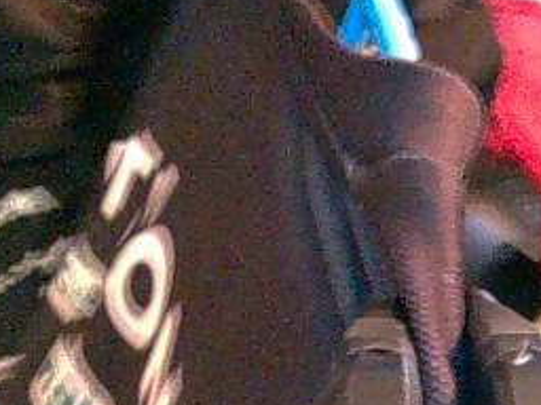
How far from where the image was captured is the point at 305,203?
135mm

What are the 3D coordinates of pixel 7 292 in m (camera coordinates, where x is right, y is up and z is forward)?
(-0.120, -0.041, 0.401)

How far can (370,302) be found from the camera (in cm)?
10.1

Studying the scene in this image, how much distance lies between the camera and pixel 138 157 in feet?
0.835

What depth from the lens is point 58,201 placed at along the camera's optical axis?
39.3cm

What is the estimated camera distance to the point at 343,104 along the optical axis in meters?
0.133

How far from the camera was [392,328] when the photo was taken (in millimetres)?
90

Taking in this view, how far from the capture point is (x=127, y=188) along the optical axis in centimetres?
25.5

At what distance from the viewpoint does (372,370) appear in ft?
0.272

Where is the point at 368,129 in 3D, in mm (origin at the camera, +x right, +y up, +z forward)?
(14, 11, 124)

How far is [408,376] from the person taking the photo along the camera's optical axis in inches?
3.20
